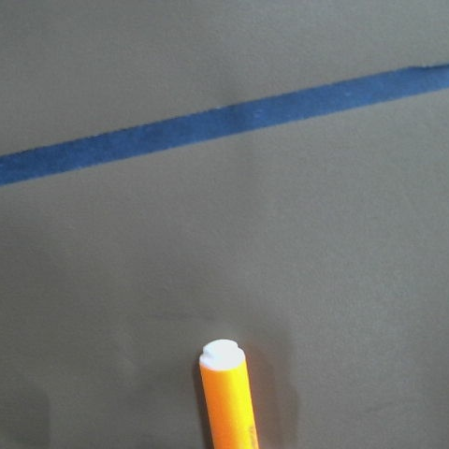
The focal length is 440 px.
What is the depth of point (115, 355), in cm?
15.8
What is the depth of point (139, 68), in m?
0.15
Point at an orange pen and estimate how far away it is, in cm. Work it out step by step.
Location: (222, 360)
Opposite edges: (205, 399), (249, 392)
Apparent span = sqrt((249 - 205)^2 + (399 - 392)^2) = 45 px
True span: about 1.5 cm
Depth = focal length * true span / apparent span = 440 * 1.5 / 45 = 14.7 cm
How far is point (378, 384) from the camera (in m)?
0.16
